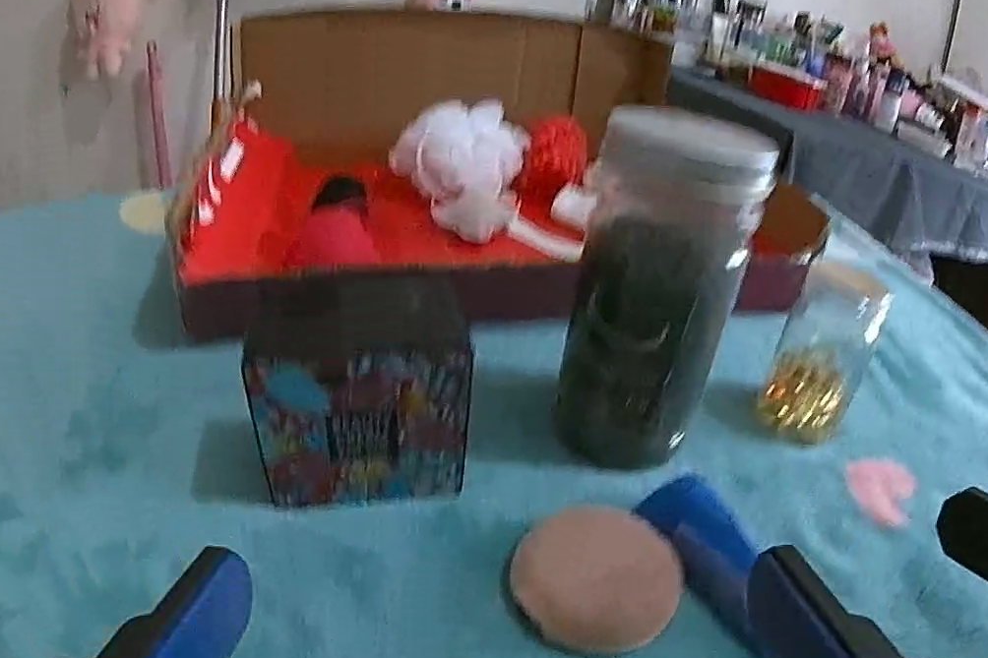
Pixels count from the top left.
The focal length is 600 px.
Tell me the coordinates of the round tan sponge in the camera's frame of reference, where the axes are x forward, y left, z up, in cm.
(17.5, -3.0, -6.1)
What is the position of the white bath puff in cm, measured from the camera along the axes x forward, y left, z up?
(38.6, 2.4, 14.2)
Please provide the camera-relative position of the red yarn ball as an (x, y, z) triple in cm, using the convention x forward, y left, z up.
(42.8, -4.5, 17.1)
